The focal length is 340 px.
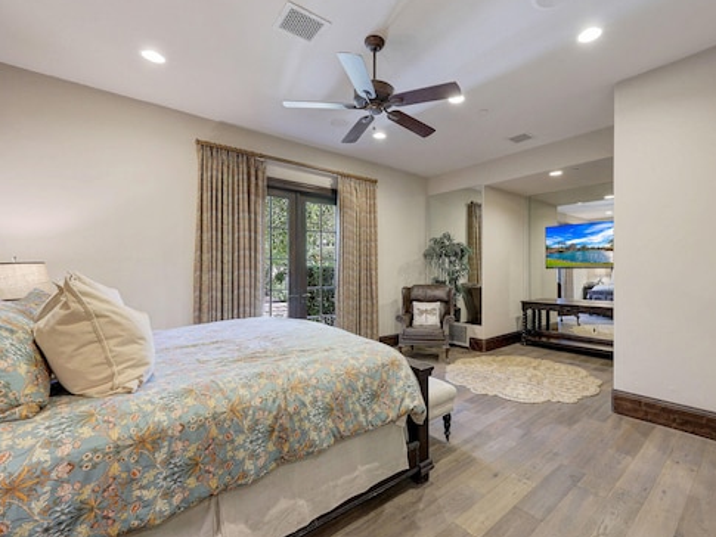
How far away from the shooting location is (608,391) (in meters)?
3.03

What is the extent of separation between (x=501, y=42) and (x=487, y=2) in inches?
15.8

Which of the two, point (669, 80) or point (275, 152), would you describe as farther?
point (275, 152)

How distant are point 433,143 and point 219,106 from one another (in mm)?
2412

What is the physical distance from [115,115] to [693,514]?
5102 millimetres

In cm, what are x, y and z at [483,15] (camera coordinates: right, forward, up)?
(82, 206, 160)

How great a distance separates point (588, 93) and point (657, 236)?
143 centimetres

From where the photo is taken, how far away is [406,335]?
4.54 metres

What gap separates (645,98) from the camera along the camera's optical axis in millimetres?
2432

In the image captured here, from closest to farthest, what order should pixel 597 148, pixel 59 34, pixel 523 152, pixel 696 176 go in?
pixel 696 176
pixel 59 34
pixel 597 148
pixel 523 152

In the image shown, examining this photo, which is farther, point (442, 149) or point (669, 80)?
point (442, 149)

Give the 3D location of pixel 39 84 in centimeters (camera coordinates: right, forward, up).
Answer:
(-256, 319, 151)

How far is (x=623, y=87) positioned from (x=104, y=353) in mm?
3833

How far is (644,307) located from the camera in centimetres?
243

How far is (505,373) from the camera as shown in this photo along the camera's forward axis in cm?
370

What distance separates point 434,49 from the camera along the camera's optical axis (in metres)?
2.42

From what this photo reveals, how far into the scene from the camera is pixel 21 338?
1335 mm

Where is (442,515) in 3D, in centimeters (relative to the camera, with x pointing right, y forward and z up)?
(45, 168, -127)

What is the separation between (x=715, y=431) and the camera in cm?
207

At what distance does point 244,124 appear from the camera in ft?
13.0

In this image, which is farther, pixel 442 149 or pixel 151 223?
pixel 442 149

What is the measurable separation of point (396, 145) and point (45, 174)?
3.39m

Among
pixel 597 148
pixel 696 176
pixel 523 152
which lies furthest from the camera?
pixel 523 152
